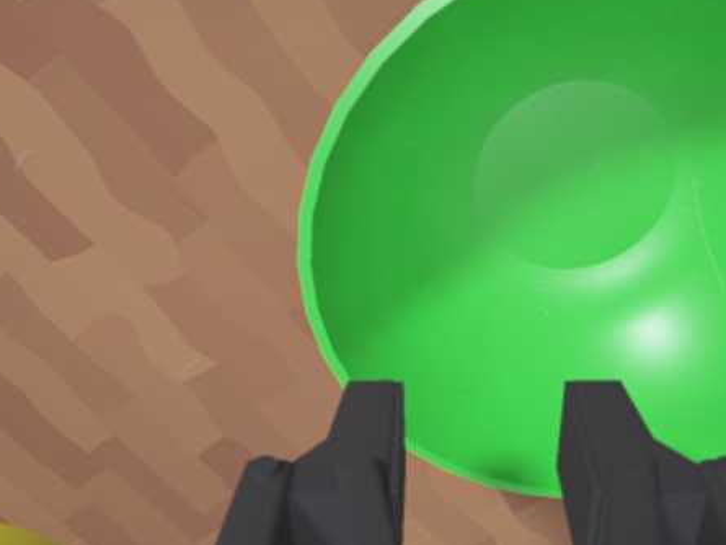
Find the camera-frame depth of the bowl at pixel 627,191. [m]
0.22

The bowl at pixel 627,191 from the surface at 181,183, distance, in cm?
14

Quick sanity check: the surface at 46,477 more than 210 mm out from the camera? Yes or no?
yes

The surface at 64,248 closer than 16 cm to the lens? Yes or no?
no

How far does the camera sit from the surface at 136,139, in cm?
23

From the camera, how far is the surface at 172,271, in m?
0.25

